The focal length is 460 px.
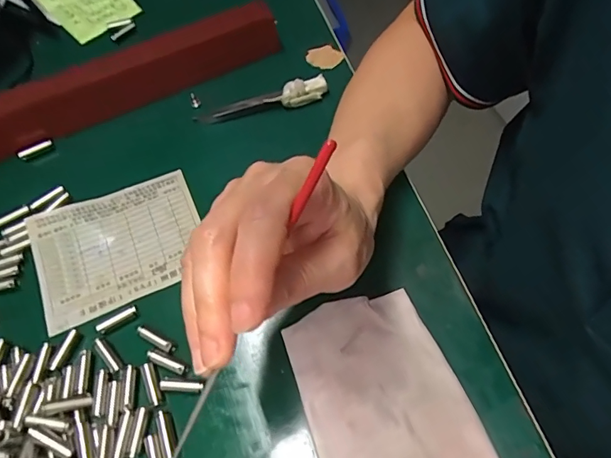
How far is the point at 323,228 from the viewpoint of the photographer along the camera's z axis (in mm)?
198

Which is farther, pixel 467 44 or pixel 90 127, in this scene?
pixel 90 127

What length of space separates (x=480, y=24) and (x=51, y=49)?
0.381m

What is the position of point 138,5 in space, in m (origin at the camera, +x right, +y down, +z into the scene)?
(-0.160, -0.214, 0.450)

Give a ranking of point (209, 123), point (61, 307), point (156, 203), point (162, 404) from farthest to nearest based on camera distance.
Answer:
point (209, 123)
point (156, 203)
point (61, 307)
point (162, 404)

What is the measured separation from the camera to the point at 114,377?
26.6 centimetres

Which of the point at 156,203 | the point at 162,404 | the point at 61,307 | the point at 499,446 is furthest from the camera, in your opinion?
the point at 156,203

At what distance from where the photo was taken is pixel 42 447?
242 millimetres

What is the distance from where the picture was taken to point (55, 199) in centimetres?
33.5

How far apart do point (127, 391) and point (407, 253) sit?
0.185 meters

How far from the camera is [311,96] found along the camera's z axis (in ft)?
1.203

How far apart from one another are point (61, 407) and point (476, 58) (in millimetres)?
309

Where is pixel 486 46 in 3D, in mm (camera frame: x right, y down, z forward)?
(107, -108, 267)

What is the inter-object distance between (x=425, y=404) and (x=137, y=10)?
439 millimetres

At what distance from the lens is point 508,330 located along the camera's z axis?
29.3 cm

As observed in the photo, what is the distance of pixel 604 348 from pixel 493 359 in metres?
0.071

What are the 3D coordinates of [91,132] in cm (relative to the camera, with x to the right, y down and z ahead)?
(-17.2, -7.8, 37.8)

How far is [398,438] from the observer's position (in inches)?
9.36

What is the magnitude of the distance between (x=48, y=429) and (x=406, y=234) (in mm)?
229

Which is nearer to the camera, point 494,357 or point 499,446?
point 499,446

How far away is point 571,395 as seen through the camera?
0.241 m

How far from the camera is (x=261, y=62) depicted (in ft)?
1.317

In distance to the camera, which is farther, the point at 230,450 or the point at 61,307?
the point at 61,307
